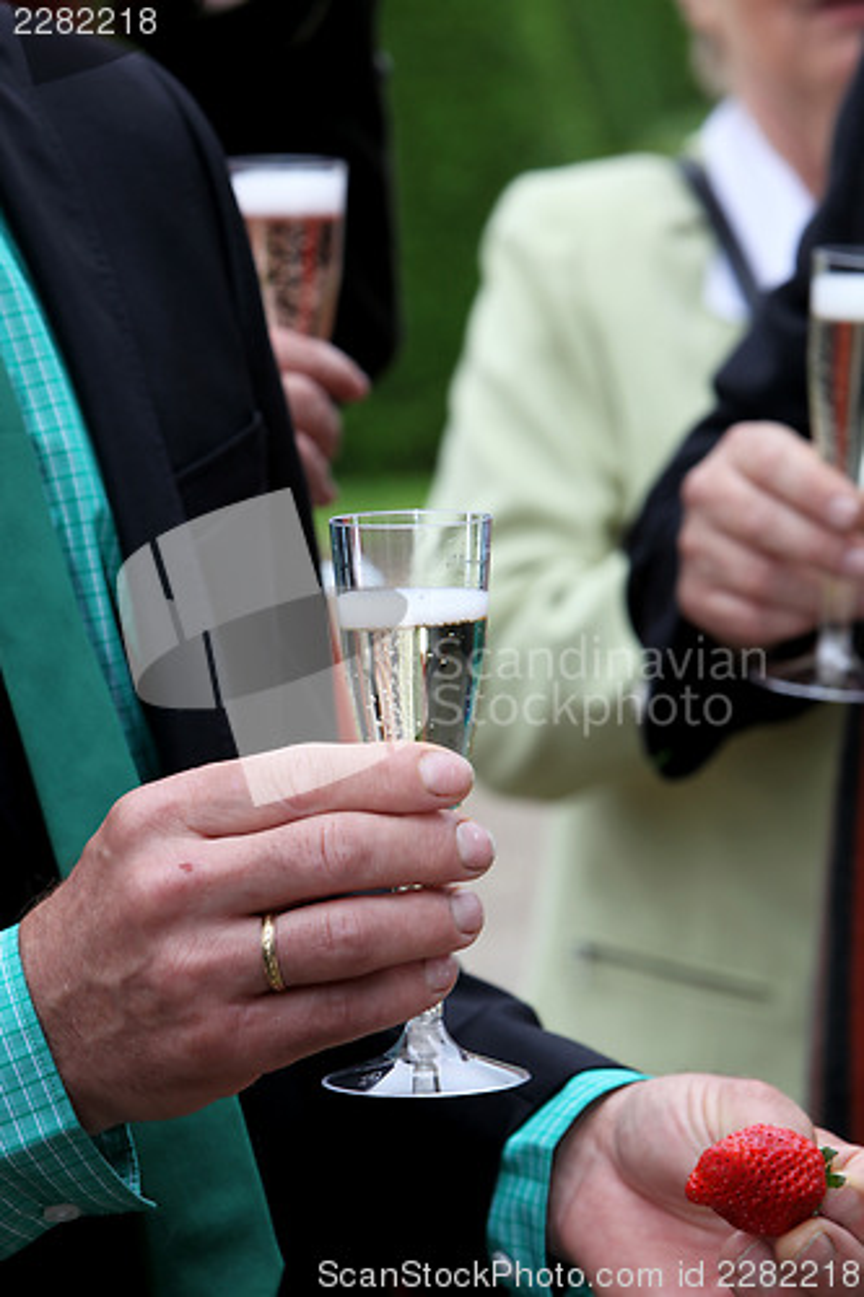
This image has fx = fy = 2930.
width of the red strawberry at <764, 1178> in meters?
0.03 m
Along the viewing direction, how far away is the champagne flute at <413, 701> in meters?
0.90 m
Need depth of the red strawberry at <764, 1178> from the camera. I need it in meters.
0.92 m
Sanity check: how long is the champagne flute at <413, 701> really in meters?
0.18 m
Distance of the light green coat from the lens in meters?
1.62 m
